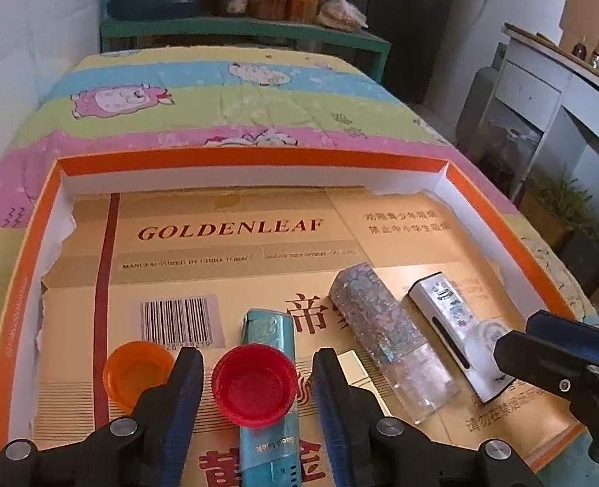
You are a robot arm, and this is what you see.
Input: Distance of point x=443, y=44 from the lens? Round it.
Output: 202 cm from the camera.
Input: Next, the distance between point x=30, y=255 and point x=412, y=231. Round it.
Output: Around 24 cm, point to point.
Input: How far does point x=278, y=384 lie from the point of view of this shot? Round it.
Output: It's about 12 cm away.
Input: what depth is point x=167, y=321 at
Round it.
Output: Estimated at 15 cm.
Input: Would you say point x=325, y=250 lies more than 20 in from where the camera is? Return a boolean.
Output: false
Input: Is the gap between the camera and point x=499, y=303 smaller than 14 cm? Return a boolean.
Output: false
